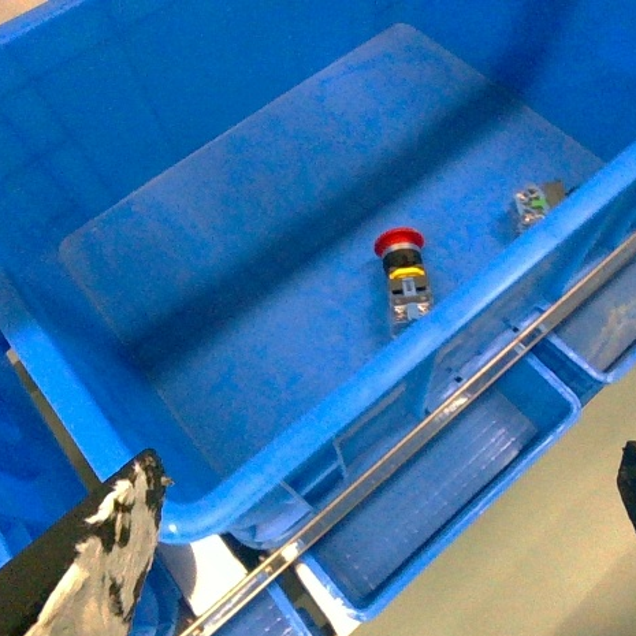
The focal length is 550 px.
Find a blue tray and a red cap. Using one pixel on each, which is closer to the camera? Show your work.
Blue tray: at (197, 190), depth ≈ 47.3 cm
Red cap: at (398, 235), depth ≈ 41.6 cm
Depths: 41.6 < 47.3
Answer: red cap
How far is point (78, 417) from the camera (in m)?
0.215
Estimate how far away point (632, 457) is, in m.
0.098
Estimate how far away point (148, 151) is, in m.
0.450
